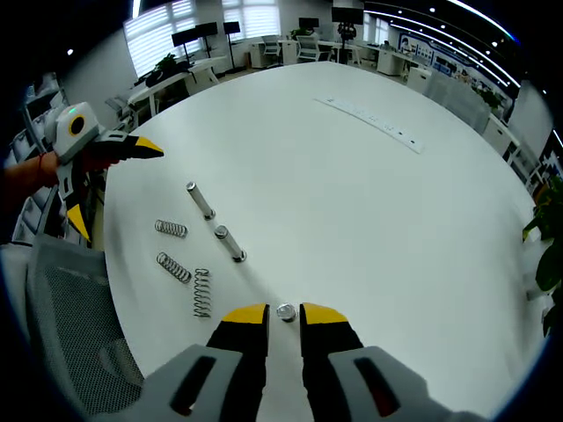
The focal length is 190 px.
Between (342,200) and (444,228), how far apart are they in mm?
170

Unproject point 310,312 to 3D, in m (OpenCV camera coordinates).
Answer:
(0.015, 0.053, 0.094)

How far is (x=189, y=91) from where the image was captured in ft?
6.575

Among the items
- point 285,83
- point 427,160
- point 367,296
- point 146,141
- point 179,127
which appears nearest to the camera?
point 367,296

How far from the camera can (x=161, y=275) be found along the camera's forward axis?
0.189 metres

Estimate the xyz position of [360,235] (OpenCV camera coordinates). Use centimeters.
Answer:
(8.9, 2.0, 20.6)

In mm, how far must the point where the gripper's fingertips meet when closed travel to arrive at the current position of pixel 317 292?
59

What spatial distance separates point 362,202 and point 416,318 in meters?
0.164

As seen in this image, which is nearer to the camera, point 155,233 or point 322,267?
point 322,267

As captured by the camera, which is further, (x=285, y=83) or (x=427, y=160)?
(x=285, y=83)

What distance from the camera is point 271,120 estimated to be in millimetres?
358

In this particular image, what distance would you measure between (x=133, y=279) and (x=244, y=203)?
0.198 meters

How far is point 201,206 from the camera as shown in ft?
0.676

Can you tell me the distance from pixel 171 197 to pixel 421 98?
94.6cm

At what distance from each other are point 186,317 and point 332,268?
0.170 meters

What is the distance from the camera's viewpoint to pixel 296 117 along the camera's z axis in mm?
362

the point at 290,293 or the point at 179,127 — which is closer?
the point at 290,293

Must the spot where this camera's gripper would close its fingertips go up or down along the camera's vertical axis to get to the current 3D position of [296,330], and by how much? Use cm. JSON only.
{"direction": "down", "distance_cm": 4.7}

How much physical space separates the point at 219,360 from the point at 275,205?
20.0 cm

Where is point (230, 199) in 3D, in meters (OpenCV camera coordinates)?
(-0.076, -0.026, 0.246)

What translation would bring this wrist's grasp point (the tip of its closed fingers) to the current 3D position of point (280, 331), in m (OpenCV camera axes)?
(-0.009, 0.048, 0.030)

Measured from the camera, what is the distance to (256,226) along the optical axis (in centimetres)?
22.1

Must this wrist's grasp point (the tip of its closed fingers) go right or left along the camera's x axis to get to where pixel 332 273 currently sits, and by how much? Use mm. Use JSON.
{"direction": "right", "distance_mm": 46}

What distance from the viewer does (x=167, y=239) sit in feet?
0.712

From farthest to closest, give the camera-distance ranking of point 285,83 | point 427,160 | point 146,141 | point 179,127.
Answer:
point 285,83 > point 179,127 > point 427,160 > point 146,141

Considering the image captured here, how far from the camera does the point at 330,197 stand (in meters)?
0.238

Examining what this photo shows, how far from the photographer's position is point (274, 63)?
3.351m
